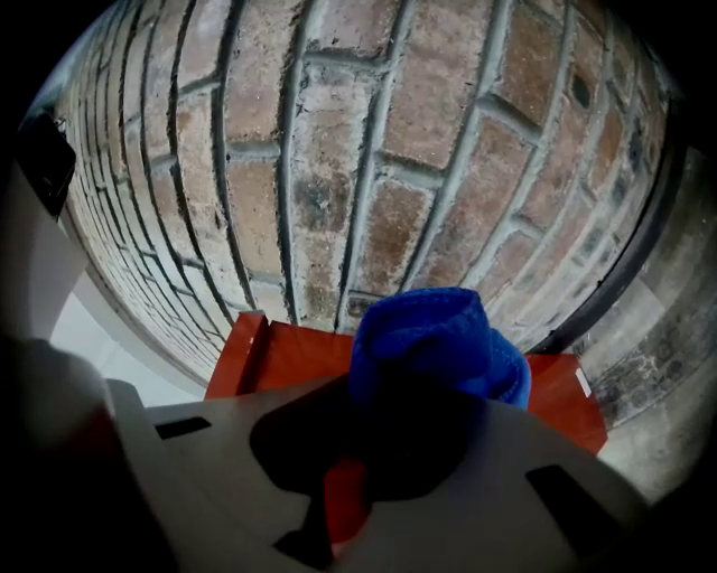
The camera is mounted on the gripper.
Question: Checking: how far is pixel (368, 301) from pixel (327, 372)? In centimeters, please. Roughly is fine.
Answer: Pixel (368, 301) and pixel (327, 372) are 9 cm apart.

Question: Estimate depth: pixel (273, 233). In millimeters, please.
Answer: From the viewpoint of this photo, pixel (273, 233) is 134 mm away.

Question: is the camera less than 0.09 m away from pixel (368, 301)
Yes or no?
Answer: No.

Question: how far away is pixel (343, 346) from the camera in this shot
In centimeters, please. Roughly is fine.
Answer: The distance between the lens and pixel (343, 346) is 13 cm.

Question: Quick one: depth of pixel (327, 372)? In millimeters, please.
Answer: In camera coordinates, pixel (327, 372) has a depth of 118 mm.

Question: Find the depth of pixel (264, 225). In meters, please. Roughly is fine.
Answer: The depth of pixel (264, 225) is 0.13 m.

